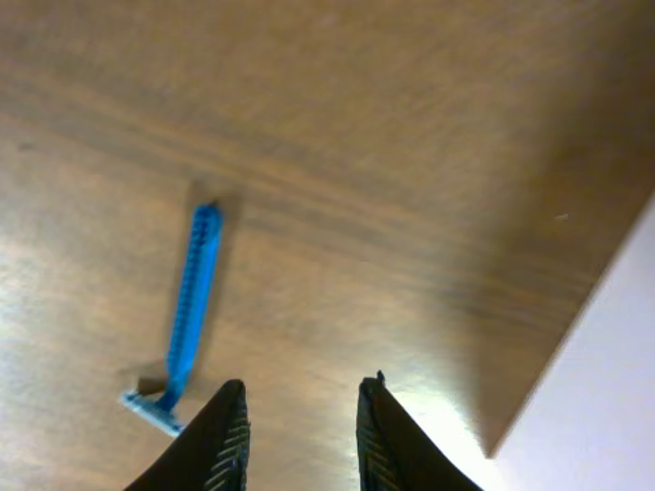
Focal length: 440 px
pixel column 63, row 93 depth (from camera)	185 mm
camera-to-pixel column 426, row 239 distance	210 mm
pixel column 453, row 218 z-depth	208 mm
